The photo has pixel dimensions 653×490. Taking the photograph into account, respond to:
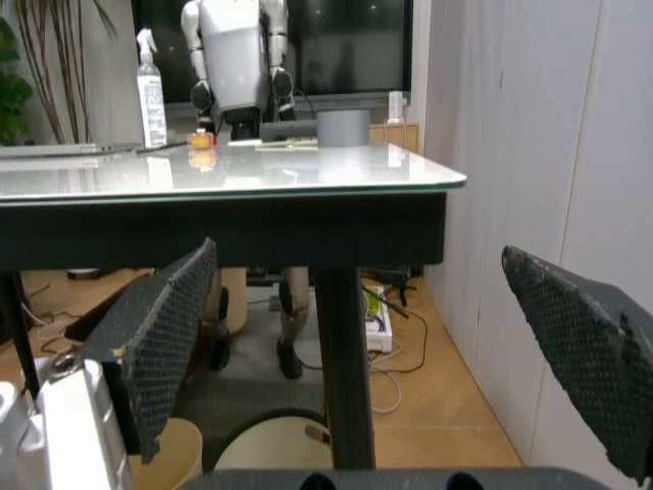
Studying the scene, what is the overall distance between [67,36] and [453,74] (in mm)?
2674

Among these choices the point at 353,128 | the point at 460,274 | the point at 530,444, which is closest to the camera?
the point at 353,128

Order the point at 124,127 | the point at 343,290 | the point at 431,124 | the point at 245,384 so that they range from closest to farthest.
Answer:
the point at 343,290, the point at 245,384, the point at 431,124, the point at 124,127

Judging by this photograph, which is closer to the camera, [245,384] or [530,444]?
[530,444]

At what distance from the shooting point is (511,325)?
3.614 feet

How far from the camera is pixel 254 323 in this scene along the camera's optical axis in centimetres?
161.7

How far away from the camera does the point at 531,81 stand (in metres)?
0.996

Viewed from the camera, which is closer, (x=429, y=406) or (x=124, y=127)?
(x=429, y=406)

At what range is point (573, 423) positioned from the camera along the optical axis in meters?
0.829

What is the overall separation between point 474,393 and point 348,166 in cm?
125.2

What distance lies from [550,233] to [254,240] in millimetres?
955

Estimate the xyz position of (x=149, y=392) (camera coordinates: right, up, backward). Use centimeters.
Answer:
(-4.1, -2.6, -7.7)

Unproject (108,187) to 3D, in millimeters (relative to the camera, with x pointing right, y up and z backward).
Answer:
(-174, 34, -263)

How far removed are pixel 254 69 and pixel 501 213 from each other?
922 mm

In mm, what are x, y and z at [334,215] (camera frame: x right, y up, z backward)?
(6, 15, -229)

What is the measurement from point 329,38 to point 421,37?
0.629 m

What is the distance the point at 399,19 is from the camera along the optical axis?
2.221 metres

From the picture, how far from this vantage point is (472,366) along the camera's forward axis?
4.591 ft

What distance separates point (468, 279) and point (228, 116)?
110.6 cm

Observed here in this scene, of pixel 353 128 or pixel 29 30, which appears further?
pixel 29 30

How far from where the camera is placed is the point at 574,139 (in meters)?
0.822

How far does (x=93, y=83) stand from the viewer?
2.563m

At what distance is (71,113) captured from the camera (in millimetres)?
2483
